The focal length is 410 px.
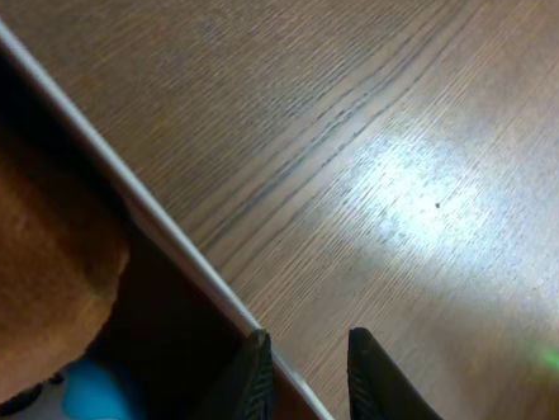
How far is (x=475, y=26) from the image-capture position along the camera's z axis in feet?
0.822

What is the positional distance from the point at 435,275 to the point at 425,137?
0.085m

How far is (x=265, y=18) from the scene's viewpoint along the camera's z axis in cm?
19.2

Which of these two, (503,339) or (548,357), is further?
(548,357)

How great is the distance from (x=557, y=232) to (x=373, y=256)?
0.588 feet

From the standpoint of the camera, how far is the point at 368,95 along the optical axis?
0.218 meters

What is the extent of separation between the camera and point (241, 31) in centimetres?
18.7

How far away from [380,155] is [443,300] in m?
0.102

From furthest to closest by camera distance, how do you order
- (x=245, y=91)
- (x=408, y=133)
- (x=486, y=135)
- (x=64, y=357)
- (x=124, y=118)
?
1. (x=486, y=135)
2. (x=408, y=133)
3. (x=245, y=91)
4. (x=124, y=118)
5. (x=64, y=357)

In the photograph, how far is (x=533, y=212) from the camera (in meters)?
0.286

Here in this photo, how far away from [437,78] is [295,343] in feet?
0.568

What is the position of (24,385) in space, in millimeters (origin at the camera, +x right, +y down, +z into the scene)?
(-60, 42, 103)

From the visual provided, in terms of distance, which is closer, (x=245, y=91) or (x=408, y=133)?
(x=245, y=91)

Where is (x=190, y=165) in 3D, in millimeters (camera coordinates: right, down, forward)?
(-38, -19, 182)

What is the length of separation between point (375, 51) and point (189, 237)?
0.139 m

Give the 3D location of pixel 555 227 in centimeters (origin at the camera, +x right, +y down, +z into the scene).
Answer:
(21.3, 1.4, 30.0)

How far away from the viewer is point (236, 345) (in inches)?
7.64

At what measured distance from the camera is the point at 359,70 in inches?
8.47

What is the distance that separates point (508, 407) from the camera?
287mm

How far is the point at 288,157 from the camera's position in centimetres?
20.1

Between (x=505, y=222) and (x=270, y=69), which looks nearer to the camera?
(x=270, y=69)

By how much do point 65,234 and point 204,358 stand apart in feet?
0.353

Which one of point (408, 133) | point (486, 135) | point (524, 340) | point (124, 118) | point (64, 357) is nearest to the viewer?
point (64, 357)
